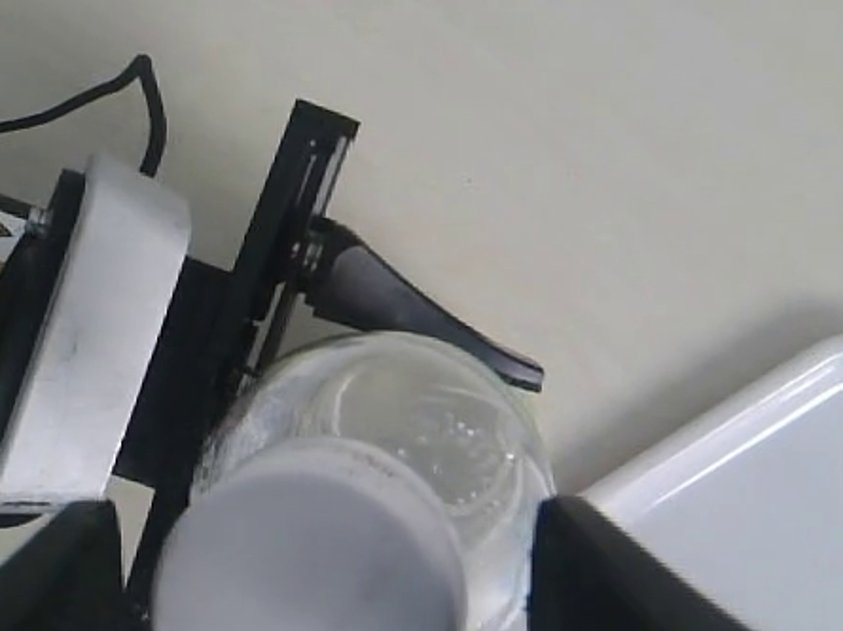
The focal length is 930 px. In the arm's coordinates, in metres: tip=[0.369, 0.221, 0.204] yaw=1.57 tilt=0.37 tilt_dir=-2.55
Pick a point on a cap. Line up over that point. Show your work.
Cap: at (307, 607)
Where the gripper would land: (330, 570)
Error right in the image ≈ -0.001 m
Error up in the image ≈ -0.002 m
Image right, in the arm's axes = (cos(yaw), sin(yaw)) = (cos(1.57), sin(1.57)) = (0.001, 1.000)
Image up, in the arm's axes = (-sin(yaw), cos(yaw)) = (-1.000, 0.001)
Move = error right · image right + error up · image up = -0.001 · (0.001, 1.000) + (-0.002) · (-1.000, 0.001) = (0.002, -0.001) m
Goal = tip + move = (0.369, 0.221) + (0.002, -0.001) = (0.371, 0.220) m
Distance to move = √(0.002² + (-0.001)²) = 0.002 m
Lined up already (within 0.02 m)? 0.002 < 0.02, so yes
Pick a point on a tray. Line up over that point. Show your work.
Tray: at (796, 461)
Where the gripper would land: (330, 570)
Error right in the image ≈ 0.119 m
Error up in the image ≈ -0.024 m (measured parallel to the ground, though from here the point appears above the landing spot)
Image right, in the arm's axes = (cos(yaw), sin(yaw)) = (cos(1.57), sin(1.57)) = (0.001, 1.000)
Image up, in the arm's axes = (-sin(yaw), cos(yaw)) = (-1.000, 0.001)
Move = error right · image right + error up · image up = 0.119 · (0.001, 1.000) + (-0.024) · (-1.000, 0.001) = (0.024, 0.119) m
Goal = tip + move = (0.369, 0.221) + (0.024, 0.119) = (0.393, 0.340) m
Distance to move = √(0.024² + 0.119²) = 0.121 m
Lined up already (within 0.02 m)? 0.121 ≥ 0.02, so no
